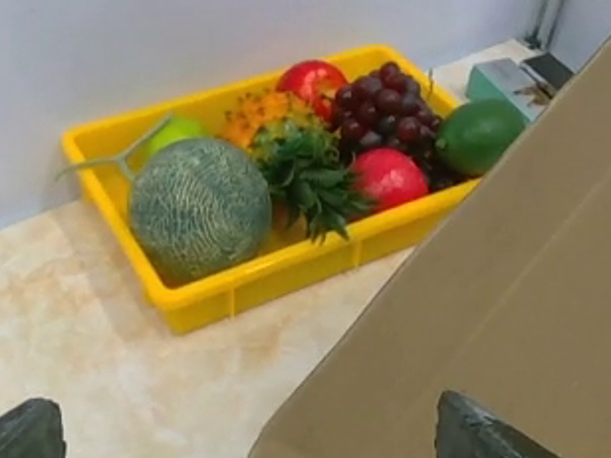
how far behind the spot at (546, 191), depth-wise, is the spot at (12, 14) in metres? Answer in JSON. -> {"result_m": 0.394}
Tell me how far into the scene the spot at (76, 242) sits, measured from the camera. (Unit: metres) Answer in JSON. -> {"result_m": 0.712}
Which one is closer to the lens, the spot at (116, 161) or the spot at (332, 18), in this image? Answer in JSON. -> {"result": "spot at (116, 161)"}
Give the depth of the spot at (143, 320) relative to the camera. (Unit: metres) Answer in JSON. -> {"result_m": 0.649}
